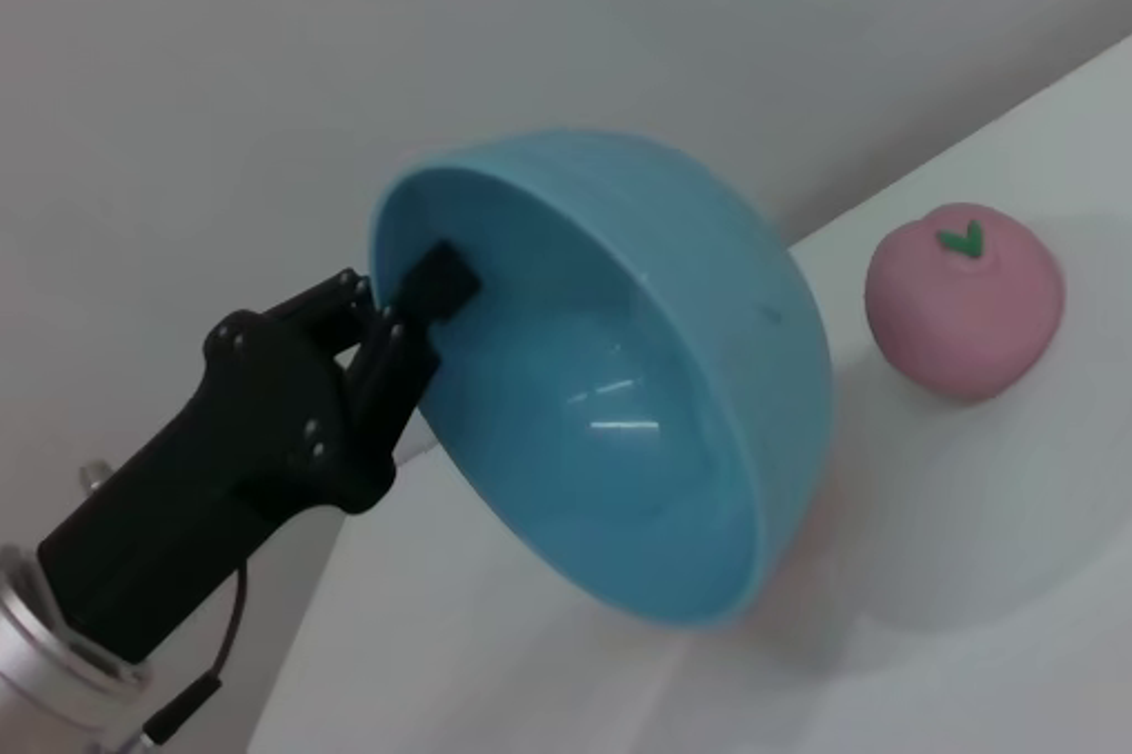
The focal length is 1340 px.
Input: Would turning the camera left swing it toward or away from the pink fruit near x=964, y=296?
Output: Away from
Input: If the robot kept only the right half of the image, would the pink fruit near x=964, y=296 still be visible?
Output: Yes
